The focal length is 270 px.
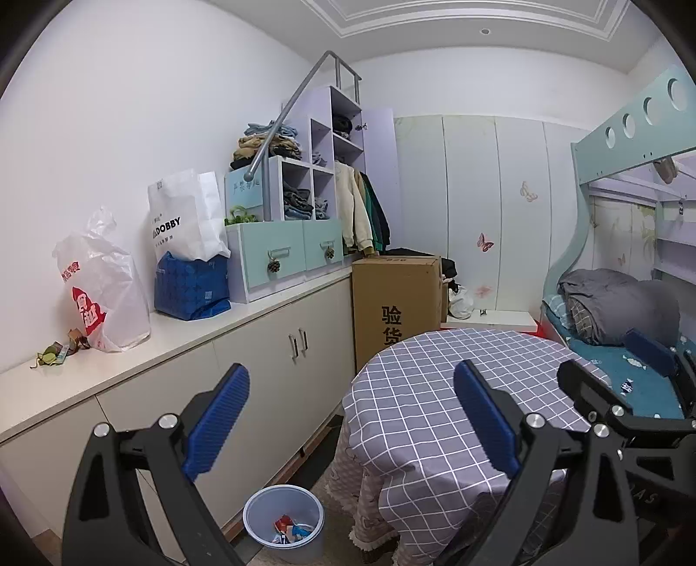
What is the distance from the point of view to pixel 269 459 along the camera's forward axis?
34.96 inches

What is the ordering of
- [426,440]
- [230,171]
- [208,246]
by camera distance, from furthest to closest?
1. [230,171]
2. [208,246]
3. [426,440]

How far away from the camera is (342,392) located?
4.822ft

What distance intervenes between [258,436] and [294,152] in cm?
125.4

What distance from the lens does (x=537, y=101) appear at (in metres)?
1.255

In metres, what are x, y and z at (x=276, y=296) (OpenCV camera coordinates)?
(-0.288, 0.020, 1.034)

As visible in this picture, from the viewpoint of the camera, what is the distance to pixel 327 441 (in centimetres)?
122.9

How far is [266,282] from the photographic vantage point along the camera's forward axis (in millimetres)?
1028

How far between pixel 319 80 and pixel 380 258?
5.626 feet

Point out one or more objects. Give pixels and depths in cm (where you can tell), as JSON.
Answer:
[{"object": "bin", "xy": [284, 523]}, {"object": "counter", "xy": [174, 331], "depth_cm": 68.0}]

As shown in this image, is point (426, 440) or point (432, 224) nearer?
point (426, 440)

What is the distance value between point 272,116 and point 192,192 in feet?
3.398

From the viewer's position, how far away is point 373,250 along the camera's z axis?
5.262 feet

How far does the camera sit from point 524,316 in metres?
1.596

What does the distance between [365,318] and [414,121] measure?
1525 mm

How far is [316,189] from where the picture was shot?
148.5 cm

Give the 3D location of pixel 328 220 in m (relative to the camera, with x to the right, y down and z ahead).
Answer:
(-0.113, -0.377, 1.404)

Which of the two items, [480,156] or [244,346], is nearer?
[244,346]
